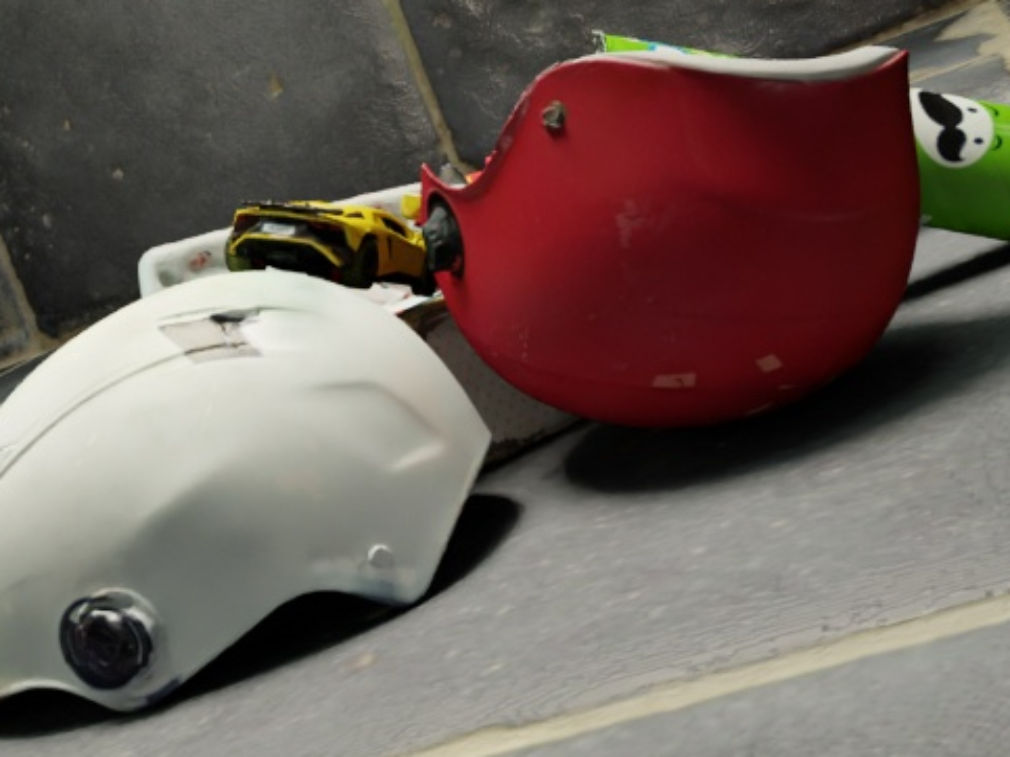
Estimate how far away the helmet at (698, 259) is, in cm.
84.4
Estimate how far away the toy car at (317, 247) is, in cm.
91.9
